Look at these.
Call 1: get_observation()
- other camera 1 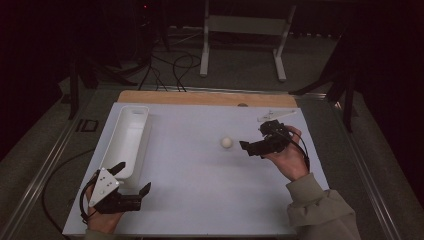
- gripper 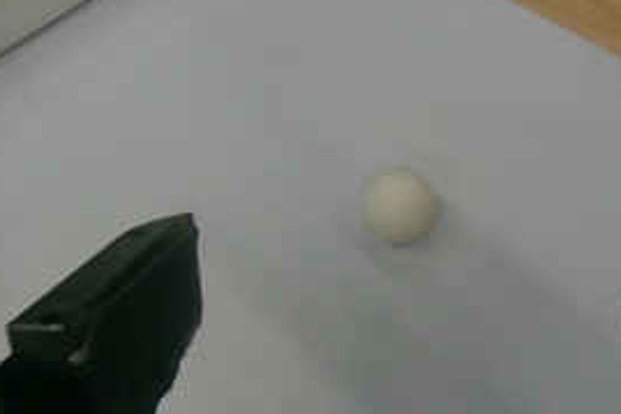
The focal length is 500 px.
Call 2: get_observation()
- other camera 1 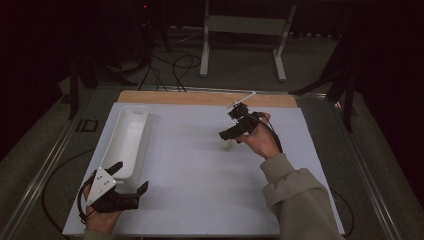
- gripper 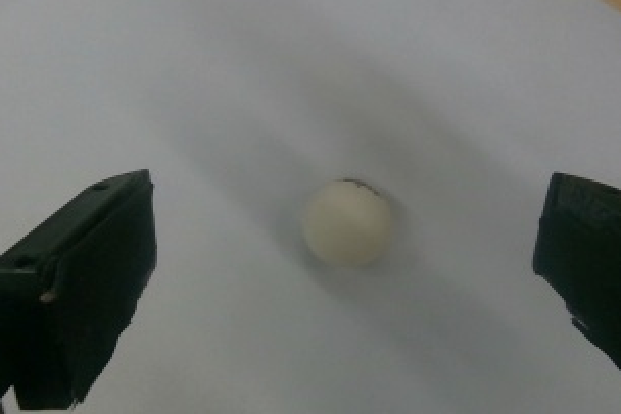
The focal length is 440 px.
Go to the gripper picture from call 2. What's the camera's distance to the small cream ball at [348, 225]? Roughly 18.6 cm.
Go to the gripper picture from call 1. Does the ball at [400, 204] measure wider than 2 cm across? yes
